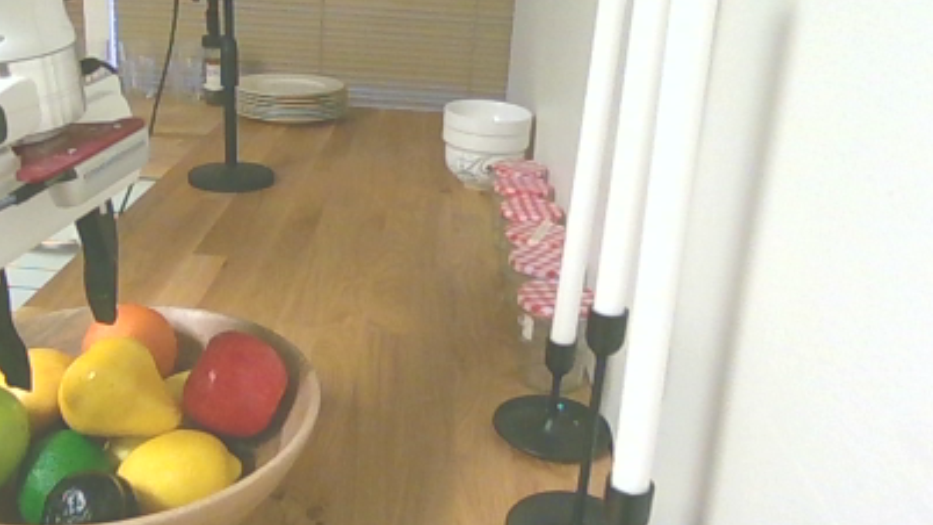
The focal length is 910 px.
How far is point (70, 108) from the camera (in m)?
0.556
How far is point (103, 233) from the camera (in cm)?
65.3
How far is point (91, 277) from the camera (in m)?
0.663
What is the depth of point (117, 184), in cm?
64.8
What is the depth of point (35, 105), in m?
0.533
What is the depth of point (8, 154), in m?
0.534
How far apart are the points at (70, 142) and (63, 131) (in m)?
0.028
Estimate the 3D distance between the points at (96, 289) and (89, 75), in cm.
15.5
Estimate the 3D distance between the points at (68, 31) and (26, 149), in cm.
7.6
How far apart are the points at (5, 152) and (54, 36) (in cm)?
7.4
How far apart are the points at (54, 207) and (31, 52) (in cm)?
11.3
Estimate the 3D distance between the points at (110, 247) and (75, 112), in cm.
13.3
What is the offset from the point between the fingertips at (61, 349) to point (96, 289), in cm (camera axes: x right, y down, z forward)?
1.9, -4.1, 2.0
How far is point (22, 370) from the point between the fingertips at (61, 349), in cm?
5.0
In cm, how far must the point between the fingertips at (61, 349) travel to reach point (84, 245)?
7.5
